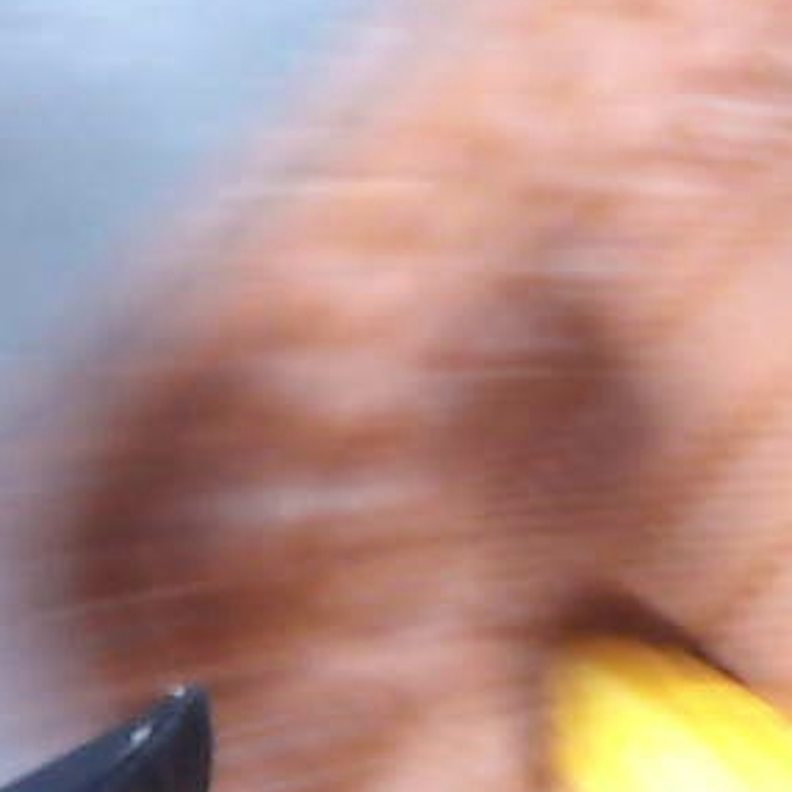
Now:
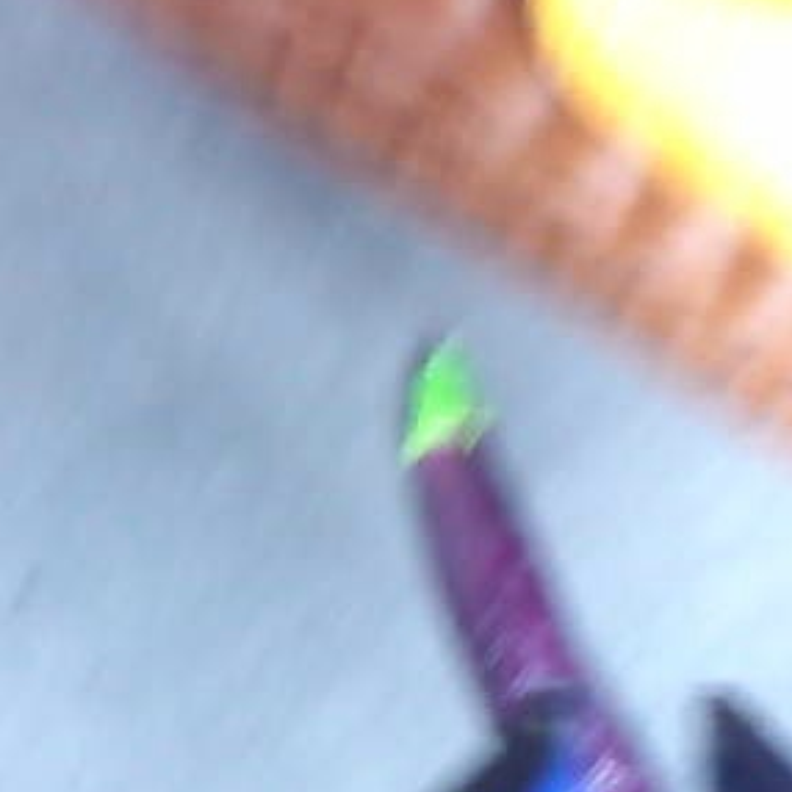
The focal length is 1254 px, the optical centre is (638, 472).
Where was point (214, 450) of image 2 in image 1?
out of view
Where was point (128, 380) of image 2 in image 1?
out of view
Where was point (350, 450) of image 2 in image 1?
out of view
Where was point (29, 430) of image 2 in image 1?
out of view
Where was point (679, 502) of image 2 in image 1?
out of view
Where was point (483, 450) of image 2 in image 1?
out of view
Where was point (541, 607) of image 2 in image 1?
out of view
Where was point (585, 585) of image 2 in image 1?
out of view
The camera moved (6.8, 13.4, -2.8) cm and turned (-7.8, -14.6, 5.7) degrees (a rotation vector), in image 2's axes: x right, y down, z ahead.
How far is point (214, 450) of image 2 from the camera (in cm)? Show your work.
In image 1: out of view, so can't triangulate
Depth by eye ≈ 36.7 cm
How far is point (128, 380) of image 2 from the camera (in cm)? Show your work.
In image 1: out of view, so can't triangulate
Depth by eye ≈ 36.9 cm
